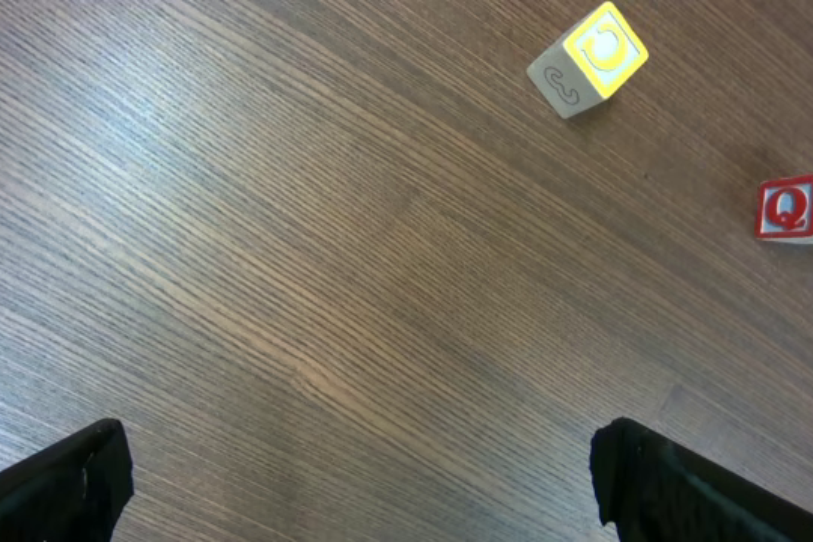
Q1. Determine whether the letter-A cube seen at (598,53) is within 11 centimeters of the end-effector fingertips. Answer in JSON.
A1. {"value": false}

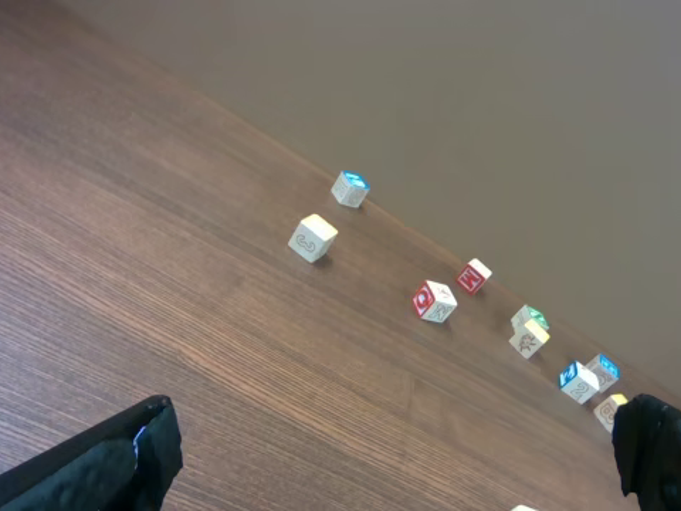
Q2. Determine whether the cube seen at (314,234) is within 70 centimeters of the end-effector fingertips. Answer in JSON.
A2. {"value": true}

